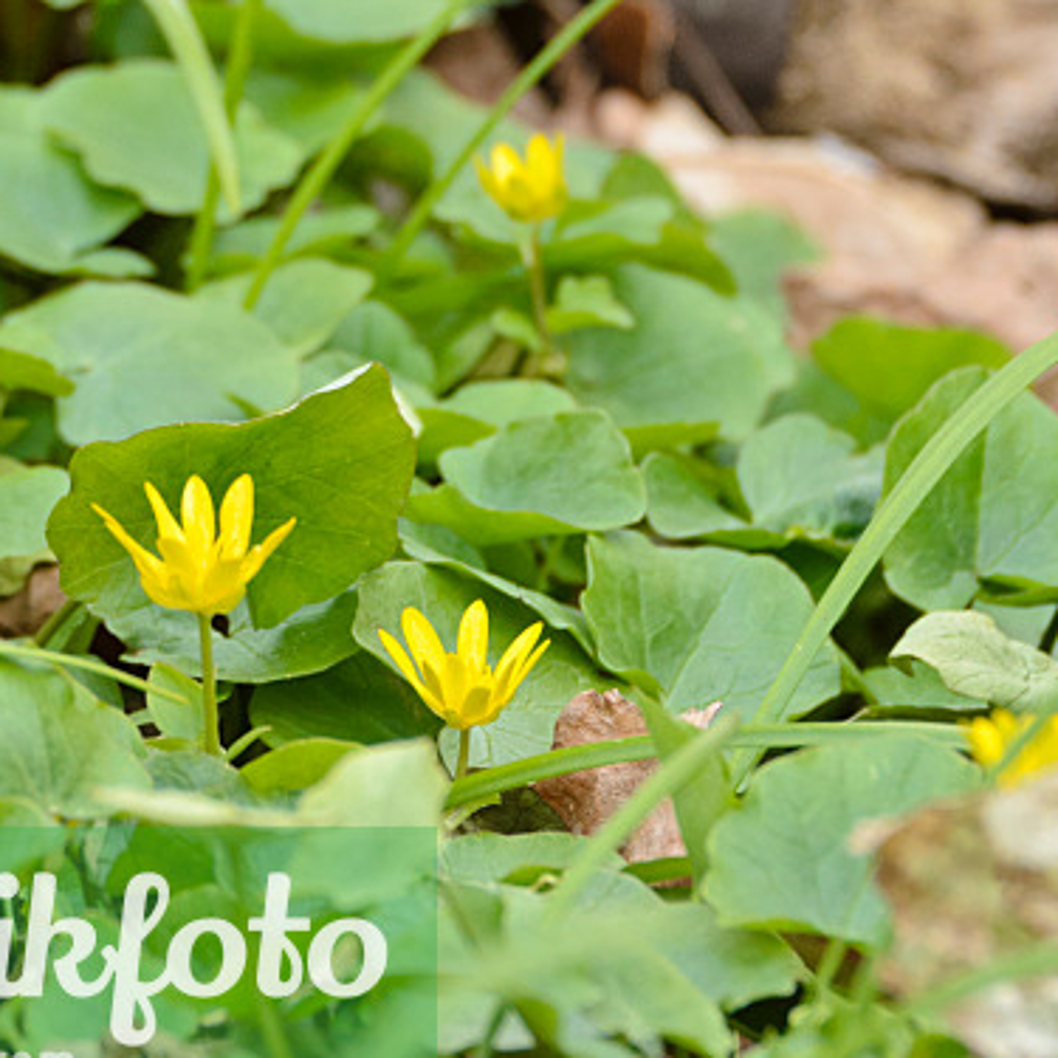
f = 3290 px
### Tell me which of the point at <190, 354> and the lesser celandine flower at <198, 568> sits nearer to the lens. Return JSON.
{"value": "lesser celandine flower at <198, 568>"}

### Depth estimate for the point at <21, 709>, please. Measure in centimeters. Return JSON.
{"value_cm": 36.2}

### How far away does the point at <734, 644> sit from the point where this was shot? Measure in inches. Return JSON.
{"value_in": 15.9}

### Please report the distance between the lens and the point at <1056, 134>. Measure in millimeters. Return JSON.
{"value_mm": 568}

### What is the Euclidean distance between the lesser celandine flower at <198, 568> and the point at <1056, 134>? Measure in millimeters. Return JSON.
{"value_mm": 261}

